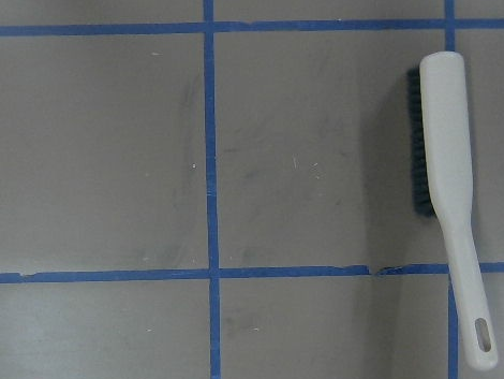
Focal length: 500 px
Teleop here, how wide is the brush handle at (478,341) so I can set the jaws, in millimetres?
My estimate is 24 millimetres.
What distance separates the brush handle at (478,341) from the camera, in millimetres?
I'd say 413 millimetres.
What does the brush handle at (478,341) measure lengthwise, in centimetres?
Maybe 12.3 centimetres.
